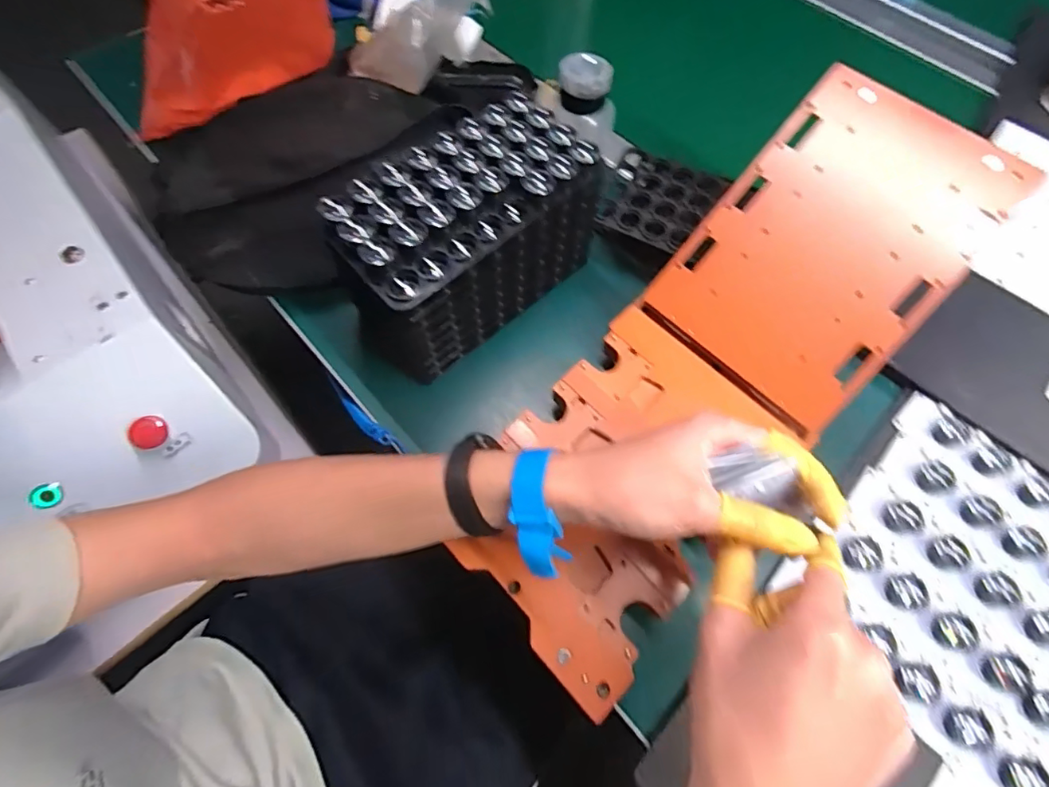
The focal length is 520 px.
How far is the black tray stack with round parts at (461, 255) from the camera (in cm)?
41.6
